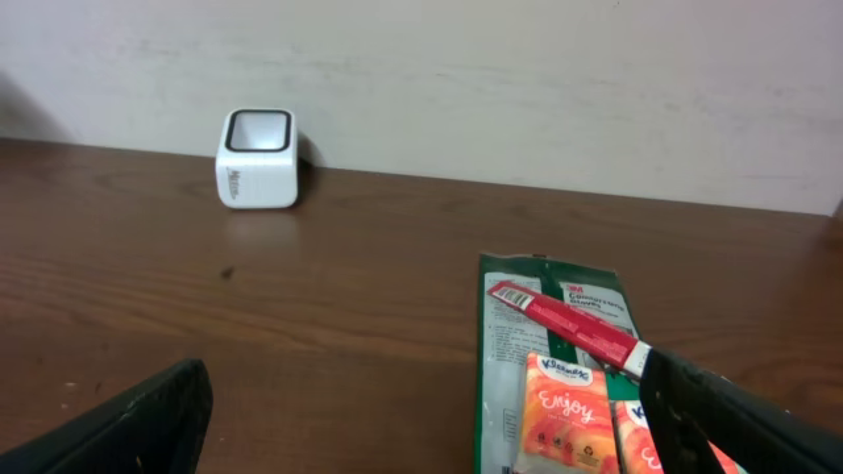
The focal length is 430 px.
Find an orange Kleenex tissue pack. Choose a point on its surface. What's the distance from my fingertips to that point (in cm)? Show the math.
Where the fingertips would meet: pixel (416, 392), depth ≈ 9.5 cm
Orange Kleenex tissue pack: pixel (567, 445), depth ≈ 22.4 cm
Ahead = object depth - fingertip depth = 22.4 - 9.5 = 12.9 cm
Right of the fingertips ≈ 7.9 cm
Down from the fingertips ≈ 7.6 cm
Total distance = √(ahead² + right² + down²) = √(12.9² + 7.9² + 7.6²) = 16.9 cm
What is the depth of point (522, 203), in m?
0.568
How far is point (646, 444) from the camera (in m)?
0.230
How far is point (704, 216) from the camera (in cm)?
57.7
